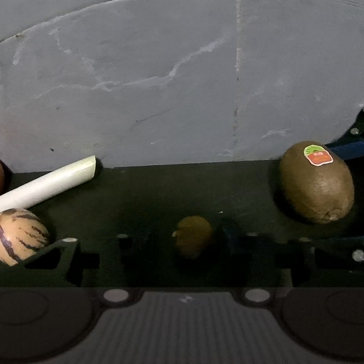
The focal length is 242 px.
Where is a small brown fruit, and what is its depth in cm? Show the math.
Position in the image: (193, 235)
Edge pixels: (178, 252), (206, 219)
Size in the image = √((206 - 178)² + (252 - 219)²) = 43 px
Real size ≈ 2.8 cm
Depth = focal length × real size / size in the image = 242 × 2.8 / 43 = 15.8 cm
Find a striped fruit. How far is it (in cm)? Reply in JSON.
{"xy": [17, 235], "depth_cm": 13.5}
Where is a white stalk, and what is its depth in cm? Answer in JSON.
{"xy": [19, 195], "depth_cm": 17.7}
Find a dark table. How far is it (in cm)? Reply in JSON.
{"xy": [136, 189], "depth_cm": 19.9}
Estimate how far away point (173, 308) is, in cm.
5.5
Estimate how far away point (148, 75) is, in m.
0.151
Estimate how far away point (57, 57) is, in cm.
13.5
